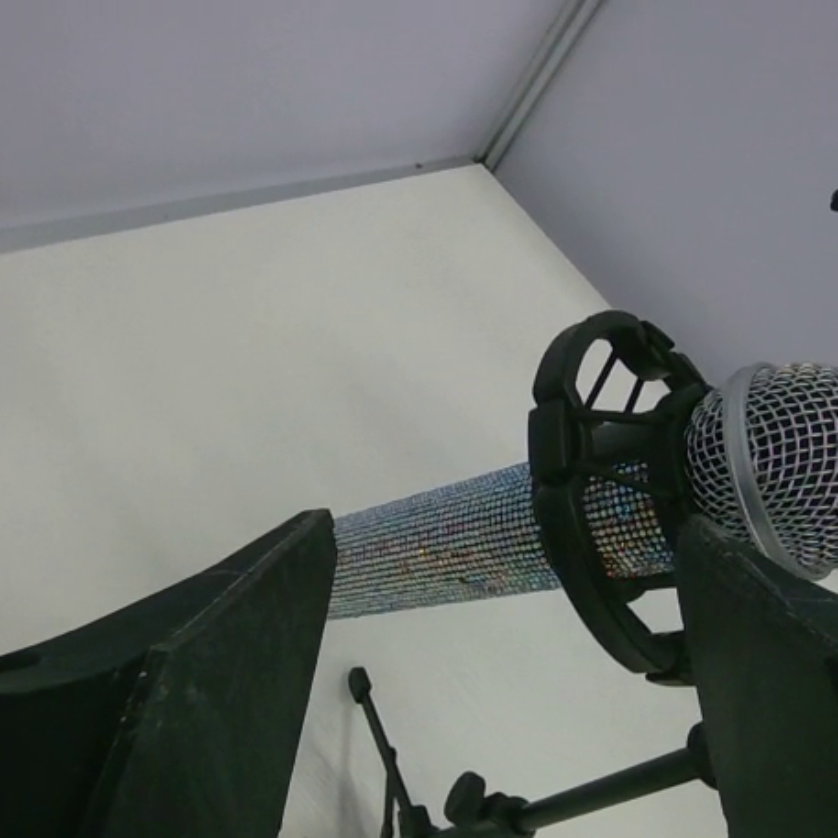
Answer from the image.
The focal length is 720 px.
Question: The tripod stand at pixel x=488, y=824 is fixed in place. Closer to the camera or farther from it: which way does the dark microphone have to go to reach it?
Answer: farther

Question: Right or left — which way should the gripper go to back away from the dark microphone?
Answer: left

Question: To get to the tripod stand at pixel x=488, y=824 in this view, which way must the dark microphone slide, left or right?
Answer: left

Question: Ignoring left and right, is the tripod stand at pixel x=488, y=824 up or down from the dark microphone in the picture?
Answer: down

